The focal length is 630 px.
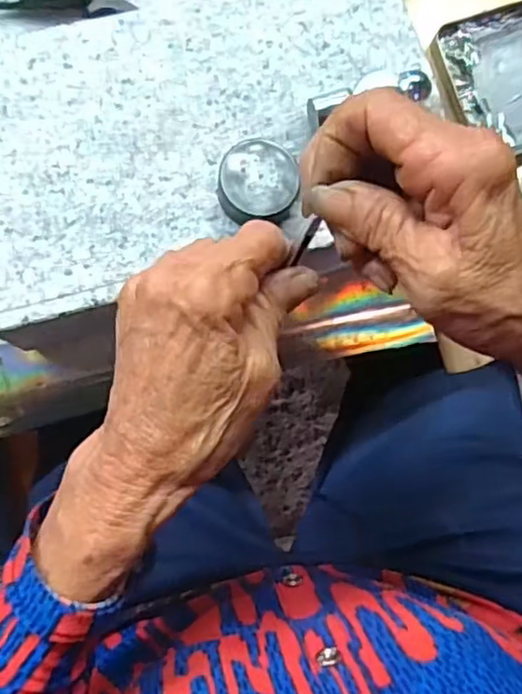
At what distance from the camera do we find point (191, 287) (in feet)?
0.690

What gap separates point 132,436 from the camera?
0.729ft

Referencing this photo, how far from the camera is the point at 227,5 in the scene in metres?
0.326

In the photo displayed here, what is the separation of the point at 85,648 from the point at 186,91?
0.259 metres

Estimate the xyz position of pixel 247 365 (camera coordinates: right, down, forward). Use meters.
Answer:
(-0.005, 0.006, 0.222)

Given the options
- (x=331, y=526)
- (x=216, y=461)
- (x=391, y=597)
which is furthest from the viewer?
(x=331, y=526)

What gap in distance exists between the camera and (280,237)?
23.6 cm

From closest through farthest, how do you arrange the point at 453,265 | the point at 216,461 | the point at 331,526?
the point at 453,265 → the point at 216,461 → the point at 331,526

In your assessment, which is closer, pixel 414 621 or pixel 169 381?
pixel 169 381

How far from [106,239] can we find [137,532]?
0.146 meters

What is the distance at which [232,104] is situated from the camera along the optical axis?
0.319 m

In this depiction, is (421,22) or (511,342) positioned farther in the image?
(421,22)

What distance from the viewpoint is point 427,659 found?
0.277m

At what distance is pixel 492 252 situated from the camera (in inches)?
7.90

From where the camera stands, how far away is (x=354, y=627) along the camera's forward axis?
0.307 meters

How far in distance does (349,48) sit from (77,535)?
271 millimetres

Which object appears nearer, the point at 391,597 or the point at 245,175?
the point at 245,175

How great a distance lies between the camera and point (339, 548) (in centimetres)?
43.8

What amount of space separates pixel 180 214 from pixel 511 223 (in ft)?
0.539

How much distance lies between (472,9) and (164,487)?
38.4 cm

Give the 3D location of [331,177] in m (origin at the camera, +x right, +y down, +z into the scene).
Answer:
(0.025, -0.061, 0.225)

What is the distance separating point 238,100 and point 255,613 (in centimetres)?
27.0

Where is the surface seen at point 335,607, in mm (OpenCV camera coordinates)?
(39, 136, 326)
